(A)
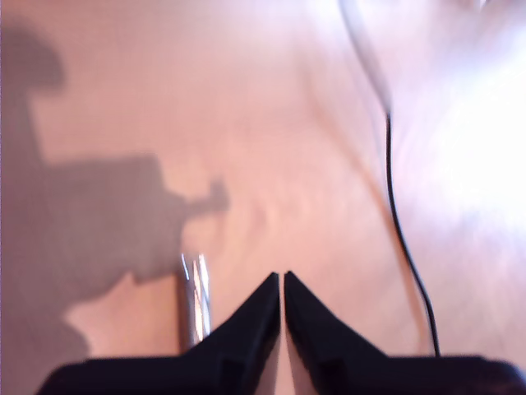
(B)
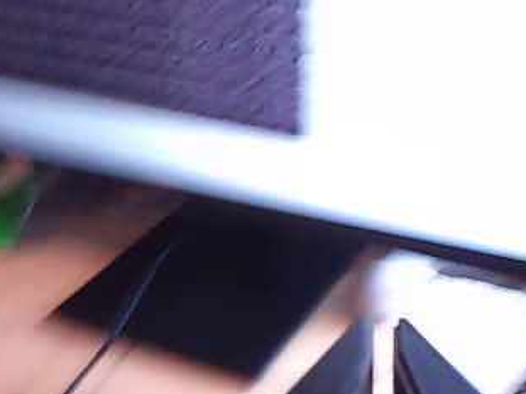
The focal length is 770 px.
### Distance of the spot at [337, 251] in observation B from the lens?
63.7 cm

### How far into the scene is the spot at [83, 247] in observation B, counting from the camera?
68.4 cm

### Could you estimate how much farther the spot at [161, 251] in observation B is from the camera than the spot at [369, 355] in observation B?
54.1 cm

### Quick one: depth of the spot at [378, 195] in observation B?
44.9 cm

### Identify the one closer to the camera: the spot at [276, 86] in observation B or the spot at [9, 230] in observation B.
The spot at [276, 86] in observation B

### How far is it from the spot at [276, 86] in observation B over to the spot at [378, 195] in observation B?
8.9 cm

